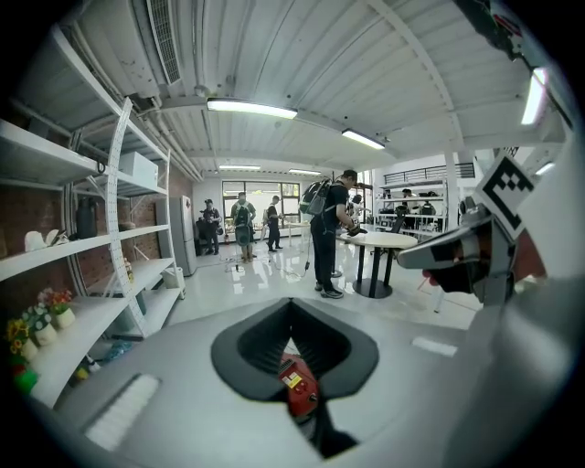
[INFO] viewer distance to the spot at (366,130) (metres): 2.28
[INFO] depth offset the spot at (347,256) relative to the spot at (199,303) (metres): 1.68
[INFO] which nearer the spot at (394,289) vs the spot at (200,247): spot at (394,289)
[INFO] lens-to-spot at (219,261) distance (metres): 3.04
[INFO] the spot at (199,303) distance from the spot at (200,247) (metres): 2.52
[INFO] camera-to-spot at (239,257) distance (metres): 3.40
[INFO] Euclidean distance the spot at (239,257) to the spot at (366,130) (metres): 4.16
[INFO] the spot at (219,261) ↔ the spot at (347,256) distance (metres): 3.03
